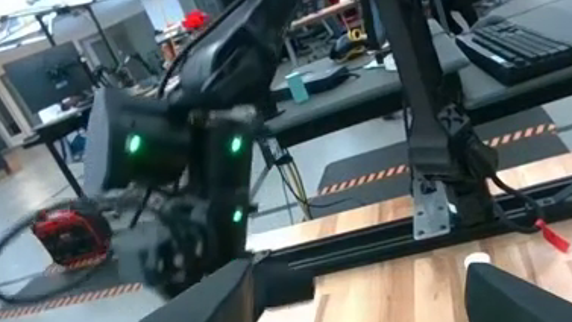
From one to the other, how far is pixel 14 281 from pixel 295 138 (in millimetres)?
3827

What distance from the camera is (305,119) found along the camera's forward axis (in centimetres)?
103.9

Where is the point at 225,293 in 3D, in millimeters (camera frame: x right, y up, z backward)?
(-11, -23, -86)

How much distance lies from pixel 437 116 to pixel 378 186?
242.0 cm

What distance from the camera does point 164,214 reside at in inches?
14.41

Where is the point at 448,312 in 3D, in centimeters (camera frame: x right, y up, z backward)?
(18.4, -17.1, -53.6)

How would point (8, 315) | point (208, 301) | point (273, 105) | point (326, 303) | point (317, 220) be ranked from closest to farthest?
1. point (208, 301)
2. point (326, 303)
3. point (317, 220)
4. point (273, 105)
5. point (8, 315)

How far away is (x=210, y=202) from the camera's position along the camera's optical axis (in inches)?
14.76

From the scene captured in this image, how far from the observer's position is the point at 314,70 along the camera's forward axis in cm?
121.1

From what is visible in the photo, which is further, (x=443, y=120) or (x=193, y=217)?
(x=443, y=120)

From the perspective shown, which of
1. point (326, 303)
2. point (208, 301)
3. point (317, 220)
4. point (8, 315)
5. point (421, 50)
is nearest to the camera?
point (208, 301)

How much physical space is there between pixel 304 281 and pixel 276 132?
0.708 metres

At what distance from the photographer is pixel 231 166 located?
38.2 centimetres

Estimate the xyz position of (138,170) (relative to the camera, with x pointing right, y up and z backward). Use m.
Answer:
(-0.104, -0.008, -0.358)

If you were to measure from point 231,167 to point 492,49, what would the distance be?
88.8cm

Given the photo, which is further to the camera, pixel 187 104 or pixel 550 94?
pixel 550 94

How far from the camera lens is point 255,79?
393 mm

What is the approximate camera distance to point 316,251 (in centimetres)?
75.9

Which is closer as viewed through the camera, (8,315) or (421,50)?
(421,50)

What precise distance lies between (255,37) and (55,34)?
5.255 meters

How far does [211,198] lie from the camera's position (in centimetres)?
37.6

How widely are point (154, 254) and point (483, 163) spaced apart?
0.418m

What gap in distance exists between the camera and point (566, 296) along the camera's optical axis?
0.482 meters
